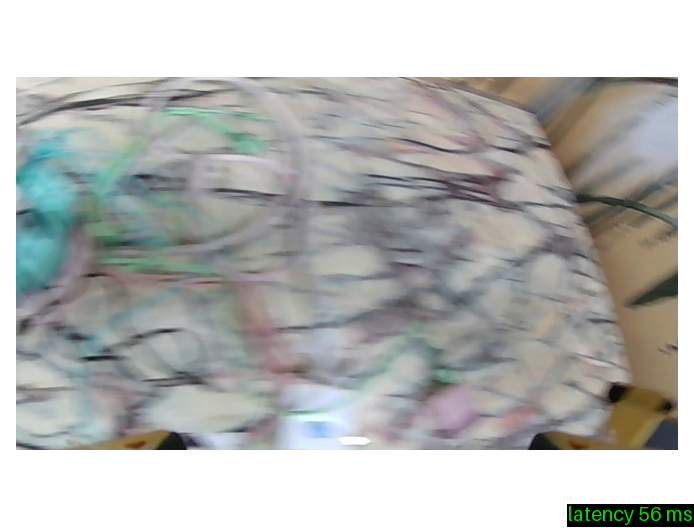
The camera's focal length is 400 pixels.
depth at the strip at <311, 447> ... 10.4 in.
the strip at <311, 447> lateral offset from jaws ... Left by 1.0 in.
